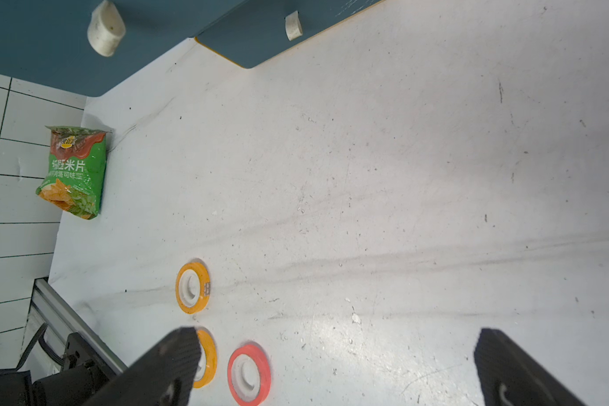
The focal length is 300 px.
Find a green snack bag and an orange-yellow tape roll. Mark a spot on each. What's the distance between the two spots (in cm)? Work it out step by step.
Green snack bag: at (71, 188), depth ≈ 48.3 cm
Orange-yellow tape roll: at (194, 278), depth ≈ 35.8 cm
Gap in the image plane ≈ 28.0 cm
Depth gap = 48.3 - 35.8 = 12.5 cm
Distance = sqrt(gap in the image plane^2 + depth gap^2) = sqrt(28.0^2 + 12.5^2) = 30.7 cm
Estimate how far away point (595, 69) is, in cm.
19.0
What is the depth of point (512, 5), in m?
0.22
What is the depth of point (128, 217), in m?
0.45
